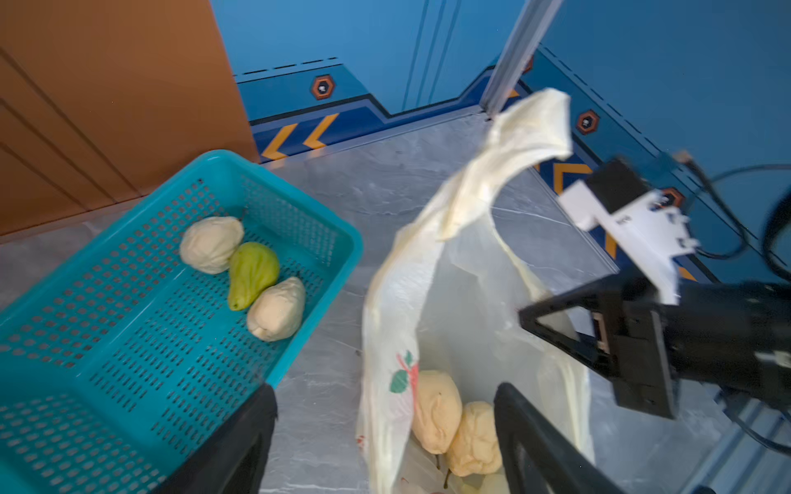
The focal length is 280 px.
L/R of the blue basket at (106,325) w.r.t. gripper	Left
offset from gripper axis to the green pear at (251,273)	Left 0.18 metres; down 0.11 metres
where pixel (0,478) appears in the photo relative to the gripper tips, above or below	Below
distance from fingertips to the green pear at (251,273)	0.33 metres
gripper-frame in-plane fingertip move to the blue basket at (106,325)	Left 0.35 metres; down 0.15 metres
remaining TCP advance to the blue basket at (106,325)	0.20 metres
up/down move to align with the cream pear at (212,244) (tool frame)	Down 0.08 metres
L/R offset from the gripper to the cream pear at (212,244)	Left 0.23 metres
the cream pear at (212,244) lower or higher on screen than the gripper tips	Higher
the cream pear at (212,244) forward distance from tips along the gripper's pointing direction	0.27 metres
